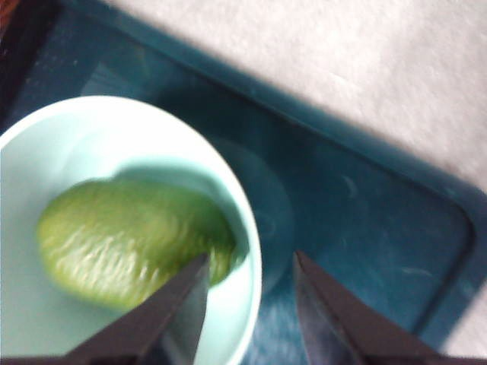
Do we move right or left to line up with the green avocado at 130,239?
left
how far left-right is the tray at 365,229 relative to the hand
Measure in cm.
right: 5.4 cm
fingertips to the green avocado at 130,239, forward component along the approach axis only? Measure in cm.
about 0.9 cm
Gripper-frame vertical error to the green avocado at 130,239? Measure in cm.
up: 0.5 cm
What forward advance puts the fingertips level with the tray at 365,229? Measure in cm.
about 3.9 cm
